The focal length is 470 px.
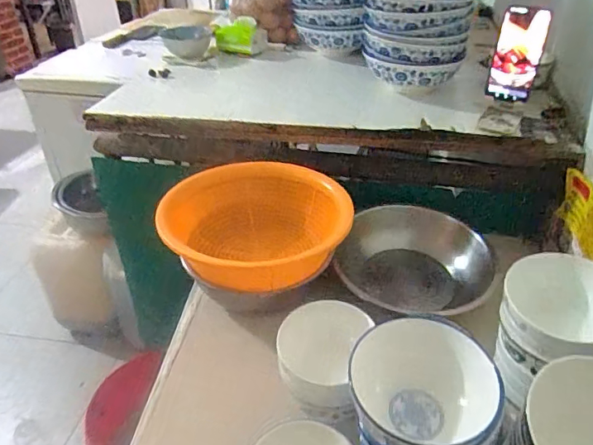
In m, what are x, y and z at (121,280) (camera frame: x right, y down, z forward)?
(-0.544, 0.180, 1.538)

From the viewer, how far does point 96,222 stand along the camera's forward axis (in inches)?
60.05

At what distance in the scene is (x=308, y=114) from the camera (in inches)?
47.10

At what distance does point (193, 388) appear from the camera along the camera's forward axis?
66.7 cm

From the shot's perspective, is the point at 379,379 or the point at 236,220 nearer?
the point at 379,379

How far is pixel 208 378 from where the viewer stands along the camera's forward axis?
0.678 meters

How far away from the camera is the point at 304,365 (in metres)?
0.565

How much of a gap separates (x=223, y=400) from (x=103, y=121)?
0.548m

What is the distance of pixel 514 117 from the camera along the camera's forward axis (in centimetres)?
81.1

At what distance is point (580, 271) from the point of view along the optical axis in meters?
0.506

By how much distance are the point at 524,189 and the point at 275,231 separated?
1.539 feet

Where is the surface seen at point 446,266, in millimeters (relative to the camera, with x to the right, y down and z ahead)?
(266, 78, 826)

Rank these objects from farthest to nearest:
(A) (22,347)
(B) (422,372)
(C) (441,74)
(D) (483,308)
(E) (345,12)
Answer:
(A) (22,347)
(E) (345,12)
(C) (441,74)
(D) (483,308)
(B) (422,372)

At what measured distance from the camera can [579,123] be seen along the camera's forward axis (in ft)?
2.545

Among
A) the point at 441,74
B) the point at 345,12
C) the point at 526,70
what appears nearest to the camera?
the point at 526,70

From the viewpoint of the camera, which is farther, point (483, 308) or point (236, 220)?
point (236, 220)

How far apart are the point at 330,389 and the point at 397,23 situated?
2.106 ft

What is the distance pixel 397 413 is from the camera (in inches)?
17.46

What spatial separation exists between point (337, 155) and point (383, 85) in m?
0.205

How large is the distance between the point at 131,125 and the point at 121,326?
952mm

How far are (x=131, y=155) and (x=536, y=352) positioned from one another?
799mm

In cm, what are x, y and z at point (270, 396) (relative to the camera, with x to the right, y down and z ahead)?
(-3.4, 23.3, 65.3)

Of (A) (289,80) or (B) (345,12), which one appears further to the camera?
(A) (289,80)
